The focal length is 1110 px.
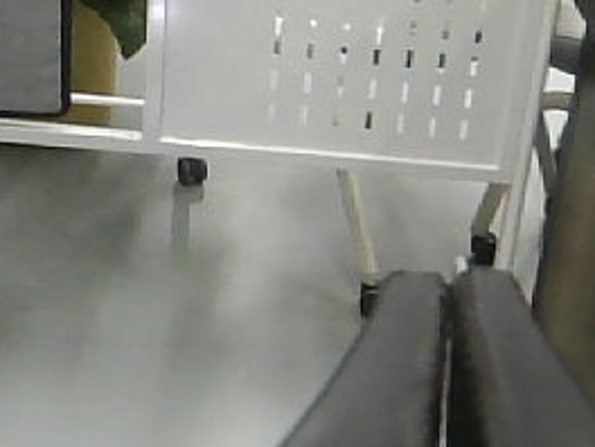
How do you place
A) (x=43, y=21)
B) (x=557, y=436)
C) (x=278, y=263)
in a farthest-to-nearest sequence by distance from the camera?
(x=278, y=263) → (x=43, y=21) → (x=557, y=436)

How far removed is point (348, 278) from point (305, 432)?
1.839 m

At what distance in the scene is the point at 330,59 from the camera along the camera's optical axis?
52.20 inches

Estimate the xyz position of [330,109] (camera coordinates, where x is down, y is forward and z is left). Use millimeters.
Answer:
(-137, 1359, -38)

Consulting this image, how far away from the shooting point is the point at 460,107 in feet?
4.430

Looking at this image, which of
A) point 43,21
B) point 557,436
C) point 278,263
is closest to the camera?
point 557,436

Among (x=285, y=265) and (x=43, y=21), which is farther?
(x=285, y=265)

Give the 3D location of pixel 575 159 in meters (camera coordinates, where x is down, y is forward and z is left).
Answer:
(-0.075, 1.338, -0.337)

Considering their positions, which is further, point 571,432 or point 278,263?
point 278,263

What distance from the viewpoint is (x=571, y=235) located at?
1.339 meters

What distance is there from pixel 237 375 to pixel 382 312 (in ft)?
5.235

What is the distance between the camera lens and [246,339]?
1762 millimetres

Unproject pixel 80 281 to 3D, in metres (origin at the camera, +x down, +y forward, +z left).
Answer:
(0.086, 1.866, 0.339)

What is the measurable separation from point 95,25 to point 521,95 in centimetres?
90.1

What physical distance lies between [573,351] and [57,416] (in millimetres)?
696

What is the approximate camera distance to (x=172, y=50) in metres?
1.328

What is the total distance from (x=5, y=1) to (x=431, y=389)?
1268 mm

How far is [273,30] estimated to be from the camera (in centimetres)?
131.1

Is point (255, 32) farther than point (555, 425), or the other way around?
point (255, 32)

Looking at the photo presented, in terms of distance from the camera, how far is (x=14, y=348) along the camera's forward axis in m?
1.710

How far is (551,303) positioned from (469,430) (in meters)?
1.365

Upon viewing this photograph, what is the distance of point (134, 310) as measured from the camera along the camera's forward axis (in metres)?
1.804

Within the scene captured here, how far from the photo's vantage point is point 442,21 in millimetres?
1294
